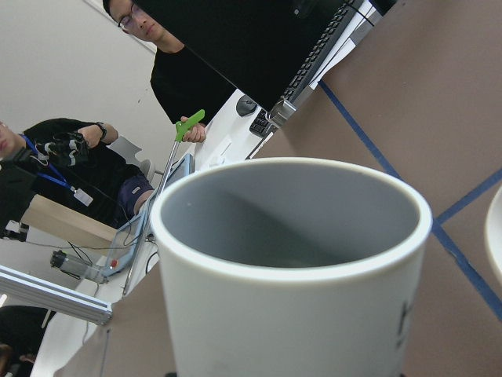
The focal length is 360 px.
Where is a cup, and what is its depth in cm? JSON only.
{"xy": [292, 255], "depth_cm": 15.8}
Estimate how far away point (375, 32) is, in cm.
62.6
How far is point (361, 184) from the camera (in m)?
0.136
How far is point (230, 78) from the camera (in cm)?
67.9
